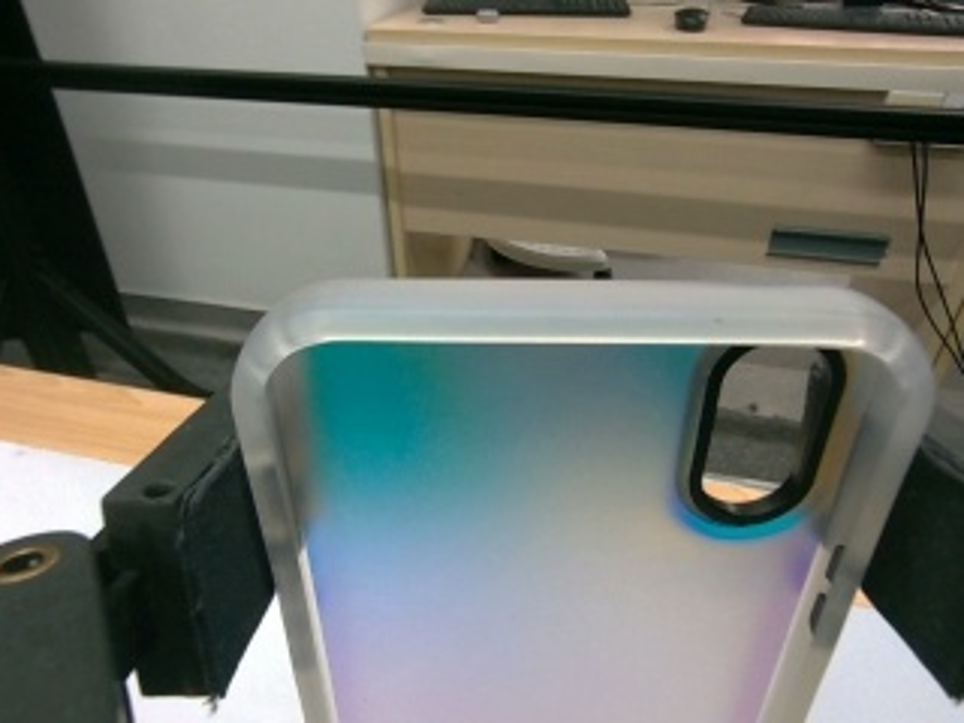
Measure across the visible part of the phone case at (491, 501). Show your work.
Physical size ≈ 6.8 cm
Edge pixels: (257, 501), (890, 501)
Size in pixels = 890 - 257 = 633 px
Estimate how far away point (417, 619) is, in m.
0.08
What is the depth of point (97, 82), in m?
1.10
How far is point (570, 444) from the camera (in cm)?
7.1
